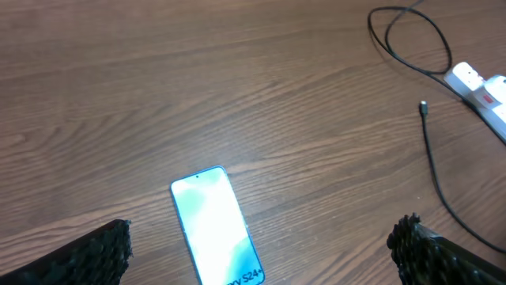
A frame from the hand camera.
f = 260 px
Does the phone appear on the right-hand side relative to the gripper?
No.
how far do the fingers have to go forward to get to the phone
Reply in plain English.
Roughly 7.0 inches ahead of the tips.
